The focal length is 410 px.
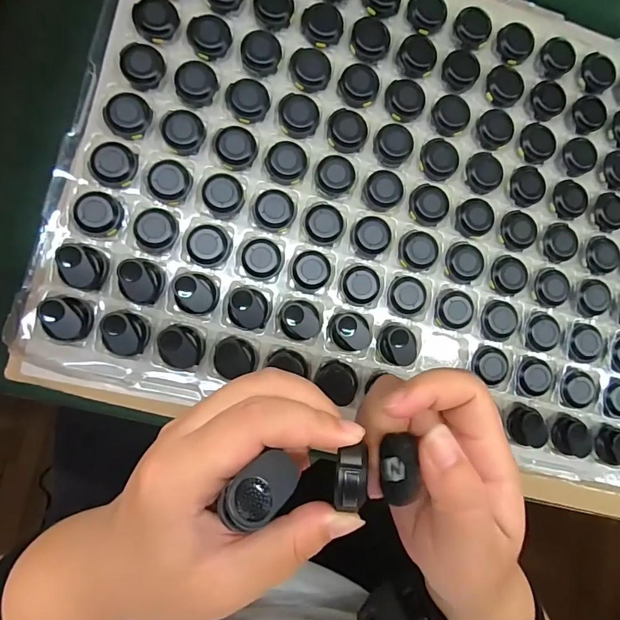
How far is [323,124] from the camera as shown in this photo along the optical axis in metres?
0.301

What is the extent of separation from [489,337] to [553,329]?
0.051 meters

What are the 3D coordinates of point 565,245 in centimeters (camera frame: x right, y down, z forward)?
(20.3, -5.2, 31.0)

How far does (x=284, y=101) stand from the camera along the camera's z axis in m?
0.298

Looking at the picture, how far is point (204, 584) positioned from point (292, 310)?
0.167m

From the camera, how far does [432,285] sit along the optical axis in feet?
0.995

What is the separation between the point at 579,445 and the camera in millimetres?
296

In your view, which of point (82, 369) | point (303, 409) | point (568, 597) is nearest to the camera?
point (303, 409)

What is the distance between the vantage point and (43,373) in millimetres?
295

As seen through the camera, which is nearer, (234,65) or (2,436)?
(234,65)

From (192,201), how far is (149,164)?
3.8 cm

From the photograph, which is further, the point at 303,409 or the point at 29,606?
the point at 29,606

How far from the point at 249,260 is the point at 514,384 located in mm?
221

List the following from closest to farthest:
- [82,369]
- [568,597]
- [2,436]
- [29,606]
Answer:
[29,606]
[82,369]
[568,597]
[2,436]

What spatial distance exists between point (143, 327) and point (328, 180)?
167 millimetres

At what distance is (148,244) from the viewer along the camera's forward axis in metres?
0.291

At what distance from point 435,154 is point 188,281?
0.205 metres

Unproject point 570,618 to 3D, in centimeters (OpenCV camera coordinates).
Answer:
(29.7, 34.9, 45.5)

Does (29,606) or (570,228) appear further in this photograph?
(570,228)

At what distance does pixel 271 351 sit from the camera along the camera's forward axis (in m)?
0.293

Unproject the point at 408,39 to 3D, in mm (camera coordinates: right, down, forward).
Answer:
(76, -206, 301)

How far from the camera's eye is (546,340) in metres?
0.305

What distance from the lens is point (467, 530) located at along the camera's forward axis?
15.8cm
